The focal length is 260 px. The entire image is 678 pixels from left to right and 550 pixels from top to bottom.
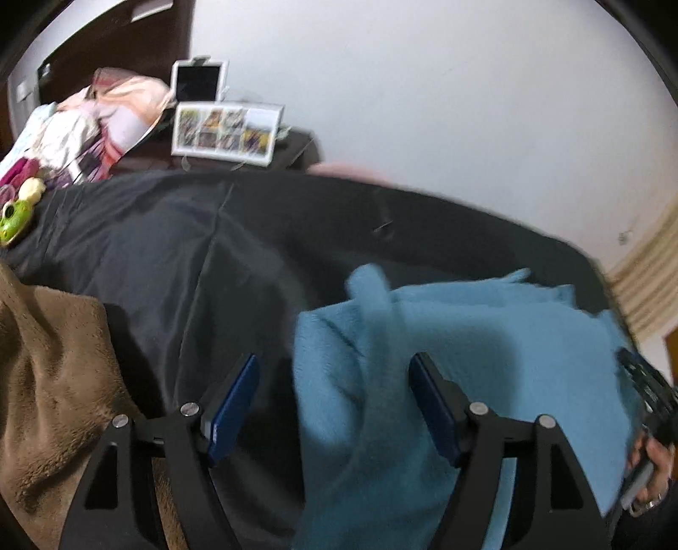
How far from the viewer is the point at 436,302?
0.486ft

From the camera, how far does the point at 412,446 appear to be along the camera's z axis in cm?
10.1

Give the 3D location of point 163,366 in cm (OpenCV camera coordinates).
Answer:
(-9.2, 4.2, 11.5)

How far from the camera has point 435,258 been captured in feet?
0.667

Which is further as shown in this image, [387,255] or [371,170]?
[371,170]

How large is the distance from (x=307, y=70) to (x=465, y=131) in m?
0.521

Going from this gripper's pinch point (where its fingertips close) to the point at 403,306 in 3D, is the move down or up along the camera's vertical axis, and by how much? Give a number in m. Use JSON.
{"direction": "up", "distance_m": 0.024}

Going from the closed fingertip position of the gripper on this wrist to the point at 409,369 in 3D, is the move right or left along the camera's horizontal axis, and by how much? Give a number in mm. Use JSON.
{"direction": "right", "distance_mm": 37}

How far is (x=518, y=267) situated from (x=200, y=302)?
0.297 metres

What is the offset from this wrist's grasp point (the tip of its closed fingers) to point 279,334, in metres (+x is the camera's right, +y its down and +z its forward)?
(-0.030, -0.009, 0.010)

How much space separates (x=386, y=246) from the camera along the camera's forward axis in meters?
0.198

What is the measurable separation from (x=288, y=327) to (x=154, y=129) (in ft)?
2.709

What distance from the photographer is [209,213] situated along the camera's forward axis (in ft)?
0.599

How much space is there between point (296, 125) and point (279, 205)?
0.731 meters

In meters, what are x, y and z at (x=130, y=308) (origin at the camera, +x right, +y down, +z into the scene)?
(-0.127, 0.013, 0.127)

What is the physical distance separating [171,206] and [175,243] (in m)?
0.046

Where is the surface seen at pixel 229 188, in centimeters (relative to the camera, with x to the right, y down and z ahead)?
(-9.1, -8.8, 20.5)

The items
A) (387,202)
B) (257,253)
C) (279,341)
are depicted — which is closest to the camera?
(279,341)

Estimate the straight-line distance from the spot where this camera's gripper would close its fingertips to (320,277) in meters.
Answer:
0.057

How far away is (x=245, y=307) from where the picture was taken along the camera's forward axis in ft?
0.478

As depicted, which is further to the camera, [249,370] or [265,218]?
[265,218]

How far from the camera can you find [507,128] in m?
0.549

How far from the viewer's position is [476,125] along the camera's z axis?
1.932ft

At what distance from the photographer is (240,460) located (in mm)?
98

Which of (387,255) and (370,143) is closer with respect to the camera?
(387,255)

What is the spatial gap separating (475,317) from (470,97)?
76.1 cm

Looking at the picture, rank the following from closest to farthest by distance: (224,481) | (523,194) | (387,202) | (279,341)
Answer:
(224,481) < (279,341) < (387,202) < (523,194)
